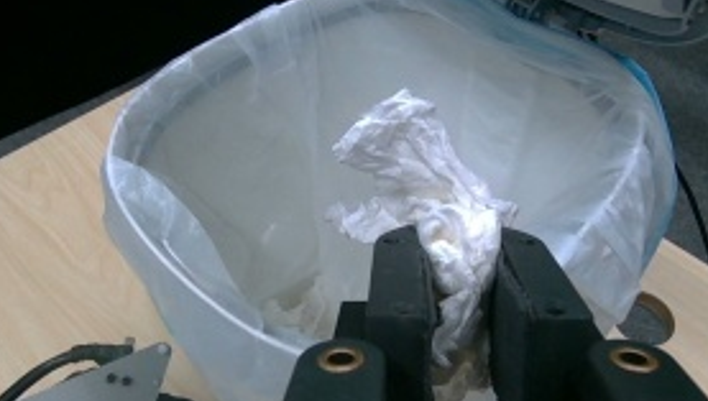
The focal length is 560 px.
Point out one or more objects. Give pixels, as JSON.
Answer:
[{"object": "clear liner bag", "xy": [249, 70]}]

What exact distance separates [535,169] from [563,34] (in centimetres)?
7.8

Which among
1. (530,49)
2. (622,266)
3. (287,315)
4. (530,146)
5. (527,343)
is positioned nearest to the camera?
(527,343)

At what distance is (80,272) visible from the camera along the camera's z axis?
0.490 meters

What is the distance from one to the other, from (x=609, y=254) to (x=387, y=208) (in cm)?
10.8

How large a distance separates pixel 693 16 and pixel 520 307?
0.557 ft

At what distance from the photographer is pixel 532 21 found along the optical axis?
0.260m

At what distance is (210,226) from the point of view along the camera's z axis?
31.0cm

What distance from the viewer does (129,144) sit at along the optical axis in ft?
0.770

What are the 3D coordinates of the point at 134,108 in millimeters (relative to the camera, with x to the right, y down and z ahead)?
(-91, -38, 243)

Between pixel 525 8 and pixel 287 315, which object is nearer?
pixel 525 8

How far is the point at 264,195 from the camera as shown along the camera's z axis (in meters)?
0.346

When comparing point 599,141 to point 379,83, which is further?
point 379,83

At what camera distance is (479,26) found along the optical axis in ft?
0.909

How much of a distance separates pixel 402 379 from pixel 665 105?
1656 millimetres

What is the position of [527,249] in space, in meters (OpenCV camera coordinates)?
(0.031, 0.009, 0.095)

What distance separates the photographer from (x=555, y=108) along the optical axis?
271mm

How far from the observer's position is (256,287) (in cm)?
37.0
